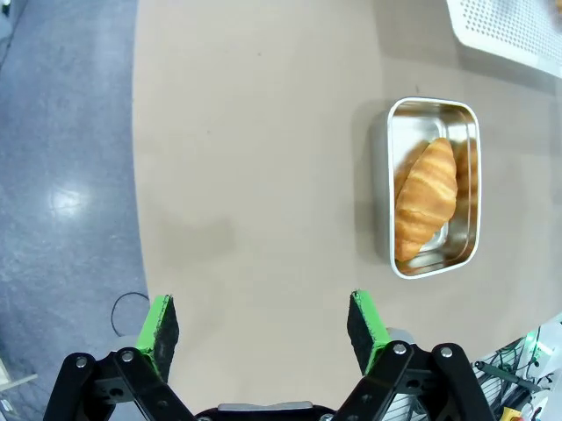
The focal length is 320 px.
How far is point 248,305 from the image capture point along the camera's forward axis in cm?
34.4

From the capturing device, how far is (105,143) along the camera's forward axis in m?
1.087

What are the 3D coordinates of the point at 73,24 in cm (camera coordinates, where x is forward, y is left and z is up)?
(96.7, 84.1, 81.0)

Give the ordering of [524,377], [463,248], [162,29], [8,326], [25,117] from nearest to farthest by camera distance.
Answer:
[162,29] → [463,248] → [524,377] → [25,117] → [8,326]

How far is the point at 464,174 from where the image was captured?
1.067ft

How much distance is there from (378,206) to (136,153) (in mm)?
268

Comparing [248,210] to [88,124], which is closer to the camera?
[248,210]

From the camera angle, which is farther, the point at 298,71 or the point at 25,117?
the point at 25,117

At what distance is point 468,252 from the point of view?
0.335 meters

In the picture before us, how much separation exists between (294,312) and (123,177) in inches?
39.59

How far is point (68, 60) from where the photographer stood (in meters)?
0.996

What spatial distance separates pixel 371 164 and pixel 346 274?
0.128 meters

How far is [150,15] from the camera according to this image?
0.886 feet

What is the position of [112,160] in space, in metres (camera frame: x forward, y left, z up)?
(1.102, 0.617, 0.216)

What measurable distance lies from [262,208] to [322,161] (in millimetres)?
81

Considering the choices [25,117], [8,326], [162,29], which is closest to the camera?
[162,29]

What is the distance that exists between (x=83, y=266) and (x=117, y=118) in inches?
23.95

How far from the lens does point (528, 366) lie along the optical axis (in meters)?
0.659

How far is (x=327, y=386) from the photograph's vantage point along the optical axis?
0.385 m

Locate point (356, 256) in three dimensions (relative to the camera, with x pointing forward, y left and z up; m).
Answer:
(0.357, -0.094, -0.045)

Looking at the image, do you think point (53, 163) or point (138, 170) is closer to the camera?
point (138, 170)

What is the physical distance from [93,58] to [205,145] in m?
1.119

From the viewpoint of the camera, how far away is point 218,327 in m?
0.342
